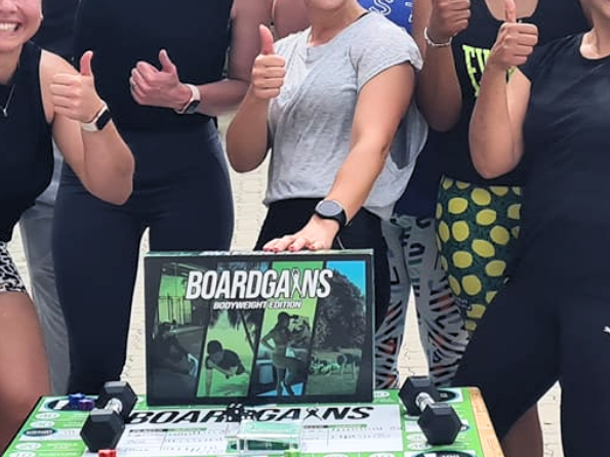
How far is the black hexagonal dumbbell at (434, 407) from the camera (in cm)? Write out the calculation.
Edge pixels: (408, 377), (453, 443)
Real size: about 17.1 cm
Size in the image = sqrt((453 - 408)^2 + (443 - 377)^2) = 80 px
Focal length: about 1220 px
Distance = focal length * real size / size in the image = 1220 * 17.1 / 80 = 260.8 cm
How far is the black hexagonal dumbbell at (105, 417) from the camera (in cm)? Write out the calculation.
Edge pixels: (123, 383), (92, 453)
Real size: about 16.3 cm
Size in the image = sqrt((123 - 92)^2 + (453 - 383)^2) = 77 px
Distance = focal length * real size / size in the image = 1220 * 16.3 / 77 = 258.3 cm
